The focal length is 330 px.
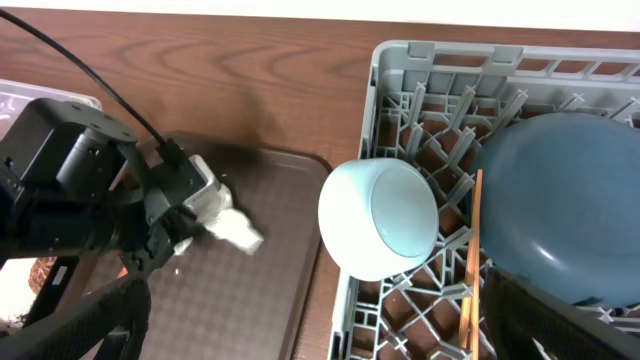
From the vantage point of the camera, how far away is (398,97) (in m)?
0.450

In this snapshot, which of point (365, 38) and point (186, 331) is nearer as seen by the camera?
point (186, 331)

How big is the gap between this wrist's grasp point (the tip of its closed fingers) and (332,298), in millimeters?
305

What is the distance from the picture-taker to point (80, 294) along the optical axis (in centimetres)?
41.5

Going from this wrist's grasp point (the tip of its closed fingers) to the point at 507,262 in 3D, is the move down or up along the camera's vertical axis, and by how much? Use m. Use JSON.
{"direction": "down", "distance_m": 0.046}

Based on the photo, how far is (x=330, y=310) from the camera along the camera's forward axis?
37.5cm

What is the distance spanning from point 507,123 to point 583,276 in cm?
19.3

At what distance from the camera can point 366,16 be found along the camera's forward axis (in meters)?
0.527

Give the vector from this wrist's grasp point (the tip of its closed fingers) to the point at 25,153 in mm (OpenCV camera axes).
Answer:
(-197, -52, 123)

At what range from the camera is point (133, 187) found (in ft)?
1.072

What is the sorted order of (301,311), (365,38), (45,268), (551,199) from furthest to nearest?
1. (365,38)
2. (45,268)
3. (301,311)
4. (551,199)

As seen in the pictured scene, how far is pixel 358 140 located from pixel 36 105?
34.1 cm

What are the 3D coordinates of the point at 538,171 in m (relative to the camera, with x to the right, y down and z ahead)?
(0.210, -0.006, 0.304)

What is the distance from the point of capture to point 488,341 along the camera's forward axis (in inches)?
3.26

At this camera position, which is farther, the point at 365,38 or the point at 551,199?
the point at 365,38

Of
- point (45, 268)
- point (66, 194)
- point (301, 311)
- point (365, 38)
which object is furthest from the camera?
point (365, 38)

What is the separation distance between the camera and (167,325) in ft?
1.273

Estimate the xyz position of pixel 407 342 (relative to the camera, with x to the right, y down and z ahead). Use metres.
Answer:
(0.098, 0.178, 0.349)

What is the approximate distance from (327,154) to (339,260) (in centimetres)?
19.7

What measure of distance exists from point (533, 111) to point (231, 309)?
45.8 cm

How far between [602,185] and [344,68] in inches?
13.77

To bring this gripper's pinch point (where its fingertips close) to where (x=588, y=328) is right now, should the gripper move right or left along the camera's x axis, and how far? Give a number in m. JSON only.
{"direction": "right", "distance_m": 0.050}

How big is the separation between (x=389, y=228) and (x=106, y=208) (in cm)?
24.8

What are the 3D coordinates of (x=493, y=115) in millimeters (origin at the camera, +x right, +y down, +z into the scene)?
(238, -84, 435)

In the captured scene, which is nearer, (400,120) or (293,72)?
(400,120)

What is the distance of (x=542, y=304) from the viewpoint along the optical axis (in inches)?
2.61

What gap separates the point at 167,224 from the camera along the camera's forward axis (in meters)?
0.329
